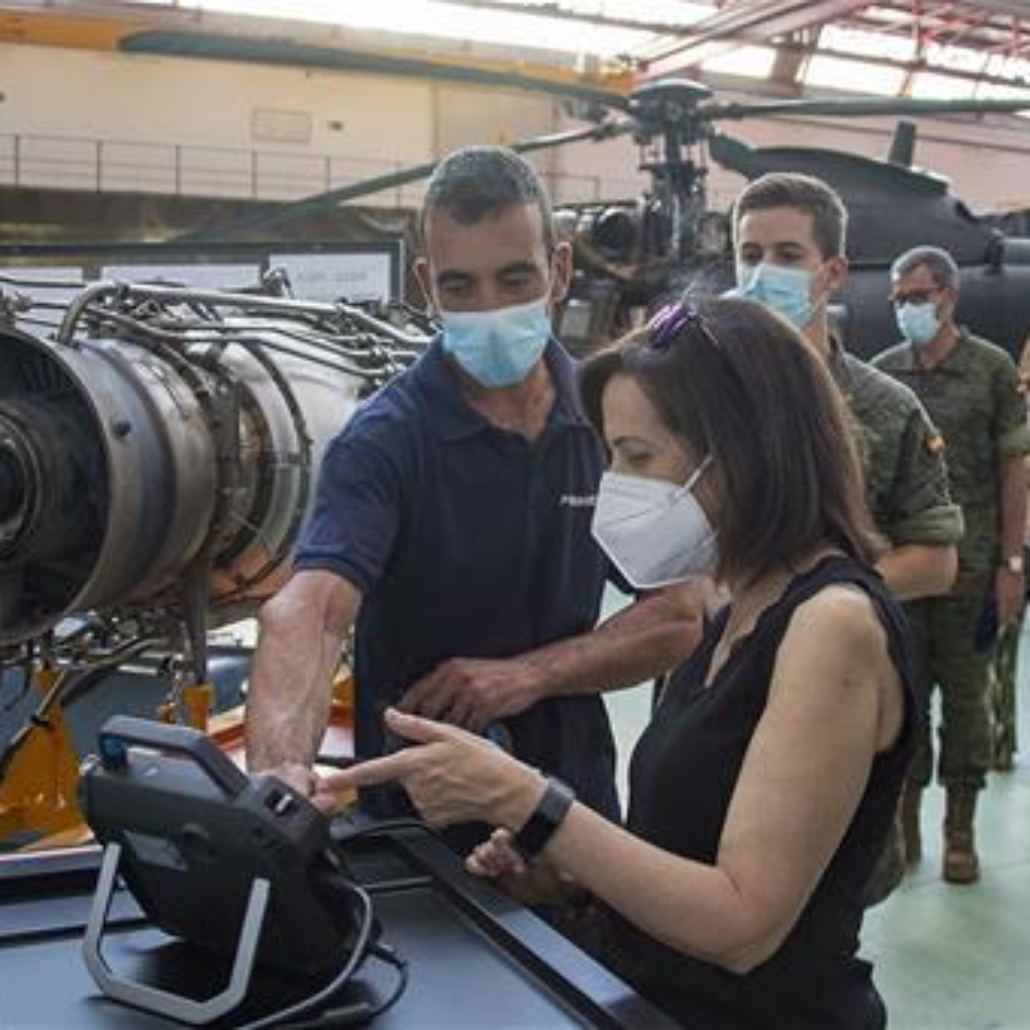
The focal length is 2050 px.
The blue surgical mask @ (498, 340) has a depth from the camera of 2.79 m.
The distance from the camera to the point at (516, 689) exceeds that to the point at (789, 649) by 0.38 m.
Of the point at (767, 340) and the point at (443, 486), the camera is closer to the point at (767, 340).
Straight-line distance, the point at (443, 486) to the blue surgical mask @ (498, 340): 0.22 m.
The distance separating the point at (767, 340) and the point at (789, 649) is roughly 0.36 m.
